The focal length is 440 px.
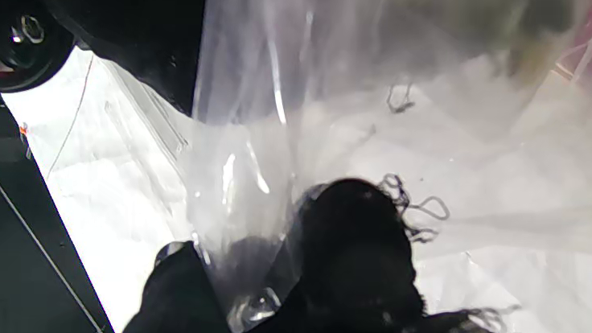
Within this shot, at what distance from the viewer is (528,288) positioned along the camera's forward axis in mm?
389

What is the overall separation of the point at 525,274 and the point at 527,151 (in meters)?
0.12

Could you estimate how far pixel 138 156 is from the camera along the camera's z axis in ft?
2.44

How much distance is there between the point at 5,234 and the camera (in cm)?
219.9

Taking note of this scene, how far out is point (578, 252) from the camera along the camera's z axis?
0.38 m

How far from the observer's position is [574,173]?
0.43 metres

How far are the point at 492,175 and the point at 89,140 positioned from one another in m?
0.72

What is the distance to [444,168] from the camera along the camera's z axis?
413mm

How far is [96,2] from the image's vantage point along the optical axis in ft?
0.39

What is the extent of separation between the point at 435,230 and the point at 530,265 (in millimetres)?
89

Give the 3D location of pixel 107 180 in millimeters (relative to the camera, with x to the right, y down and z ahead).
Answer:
(-340, 28, 801)

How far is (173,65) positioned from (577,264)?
1.285 ft

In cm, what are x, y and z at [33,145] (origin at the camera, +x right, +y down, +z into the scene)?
(-58.7, -4.5, 100.1)

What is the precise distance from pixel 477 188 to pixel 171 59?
0.36 metres

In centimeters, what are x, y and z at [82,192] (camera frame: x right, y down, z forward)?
(-41.4, 5.3, 85.8)

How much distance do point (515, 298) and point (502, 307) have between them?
15 mm

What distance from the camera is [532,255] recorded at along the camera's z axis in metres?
0.39

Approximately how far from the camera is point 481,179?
0.42 m
